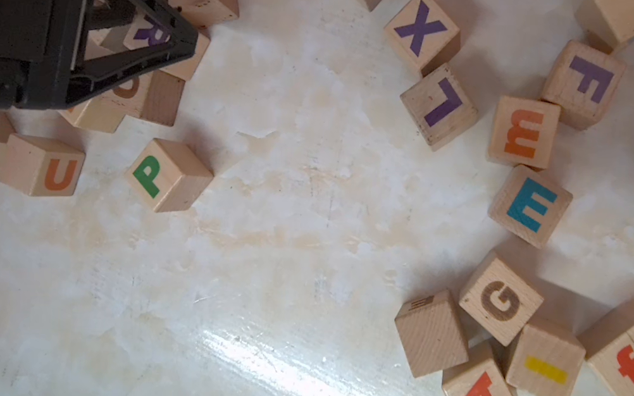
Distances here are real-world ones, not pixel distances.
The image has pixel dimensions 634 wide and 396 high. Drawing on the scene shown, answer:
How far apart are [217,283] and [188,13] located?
0.15 metres

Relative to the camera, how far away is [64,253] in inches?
12.54

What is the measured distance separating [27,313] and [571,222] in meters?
0.36

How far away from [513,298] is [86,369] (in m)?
0.28

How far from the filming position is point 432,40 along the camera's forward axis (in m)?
0.21

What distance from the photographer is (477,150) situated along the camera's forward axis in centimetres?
23.0

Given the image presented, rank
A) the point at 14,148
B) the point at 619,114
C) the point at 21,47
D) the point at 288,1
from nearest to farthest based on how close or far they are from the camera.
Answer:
the point at 21,47 < the point at 619,114 < the point at 288,1 < the point at 14,148

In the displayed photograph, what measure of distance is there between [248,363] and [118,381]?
94 mm

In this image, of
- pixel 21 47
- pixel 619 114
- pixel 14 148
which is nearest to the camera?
pixel 21 47

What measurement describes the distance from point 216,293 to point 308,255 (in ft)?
0.21

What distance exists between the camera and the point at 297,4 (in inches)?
10.54

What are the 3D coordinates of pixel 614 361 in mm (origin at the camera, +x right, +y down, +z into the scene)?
(138, 71, 180)

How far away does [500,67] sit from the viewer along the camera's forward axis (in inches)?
8.92

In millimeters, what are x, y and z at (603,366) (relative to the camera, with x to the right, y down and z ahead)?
(133, 73, 182)

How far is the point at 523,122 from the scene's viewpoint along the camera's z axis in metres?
0.20

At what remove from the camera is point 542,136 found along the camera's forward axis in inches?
7.56

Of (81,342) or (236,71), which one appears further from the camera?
(81,342)

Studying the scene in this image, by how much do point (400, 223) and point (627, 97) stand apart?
138 mm

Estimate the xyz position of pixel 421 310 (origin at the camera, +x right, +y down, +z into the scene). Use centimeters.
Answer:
(5.4, 5.2, 21.0)

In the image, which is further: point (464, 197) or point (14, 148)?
point (14, 148)

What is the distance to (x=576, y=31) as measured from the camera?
0.21 meters

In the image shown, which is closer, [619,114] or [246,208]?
[619,114]

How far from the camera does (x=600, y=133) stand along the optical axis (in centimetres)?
20.8
